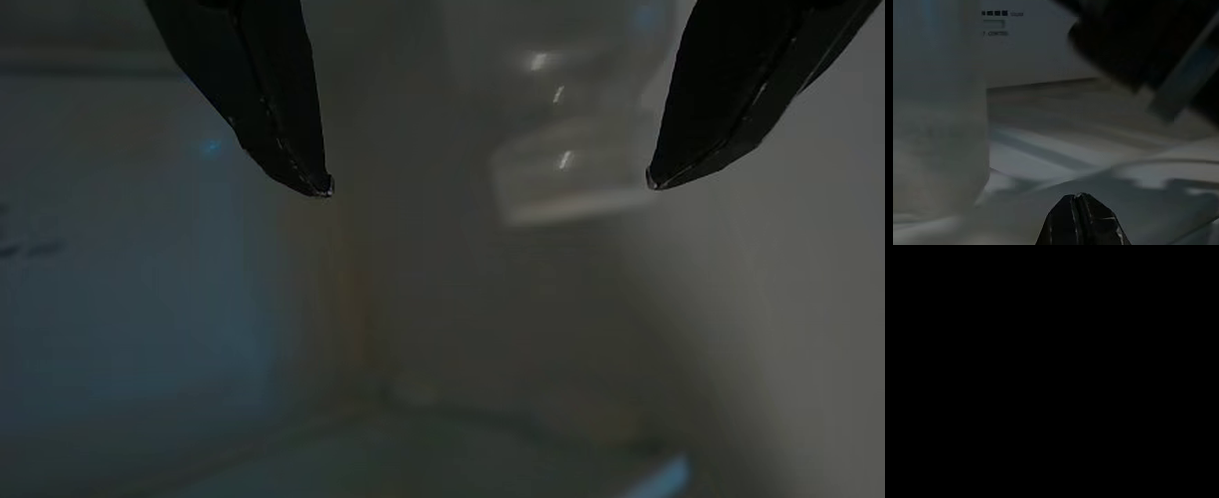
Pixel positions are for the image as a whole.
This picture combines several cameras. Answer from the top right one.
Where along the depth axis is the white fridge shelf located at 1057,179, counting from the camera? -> approx. 17.2 centimetres
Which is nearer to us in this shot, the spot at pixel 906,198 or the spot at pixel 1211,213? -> the spot at pixel 906,198
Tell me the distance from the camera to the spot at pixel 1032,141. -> approx. 24.4 centimetres
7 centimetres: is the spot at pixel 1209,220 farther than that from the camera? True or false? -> true
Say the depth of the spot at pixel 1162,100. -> approx. 12.5 centimetres
